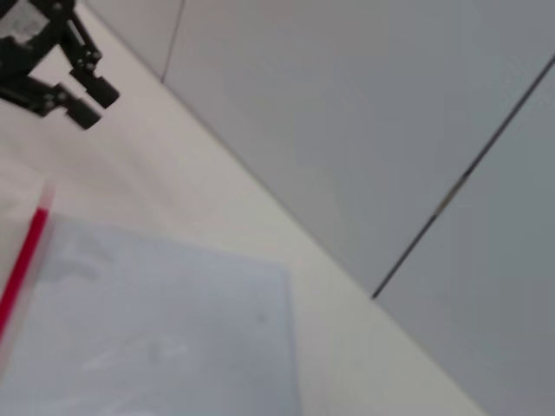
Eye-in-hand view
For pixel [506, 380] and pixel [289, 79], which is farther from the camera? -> pixel [289, 79]
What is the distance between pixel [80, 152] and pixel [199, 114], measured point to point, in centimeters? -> 17.7
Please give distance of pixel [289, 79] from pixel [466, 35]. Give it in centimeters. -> 19.5
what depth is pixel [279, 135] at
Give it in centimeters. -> 59.9
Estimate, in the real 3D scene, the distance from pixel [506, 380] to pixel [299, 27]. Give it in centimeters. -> 39.6
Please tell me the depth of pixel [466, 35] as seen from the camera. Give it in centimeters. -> 43.6
